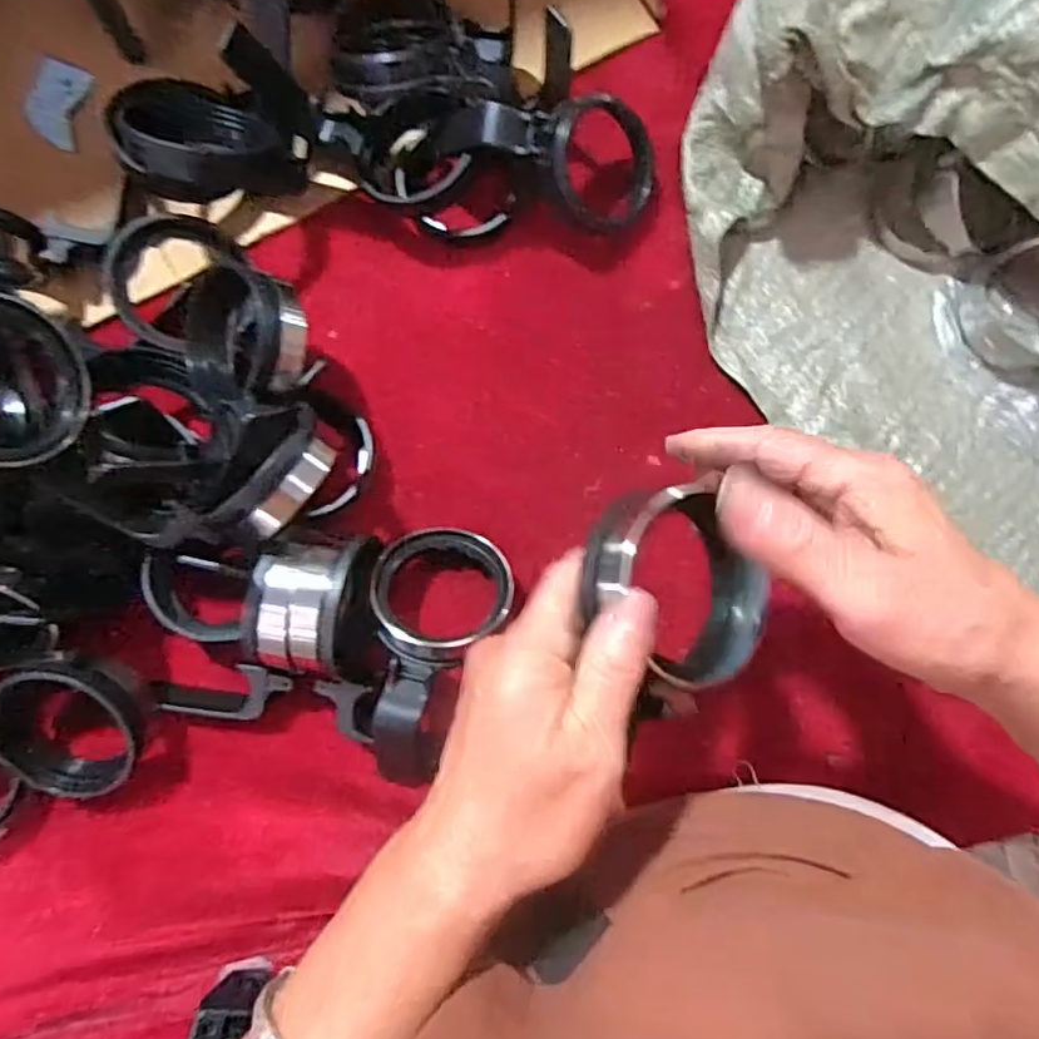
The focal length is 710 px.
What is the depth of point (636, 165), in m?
0.388
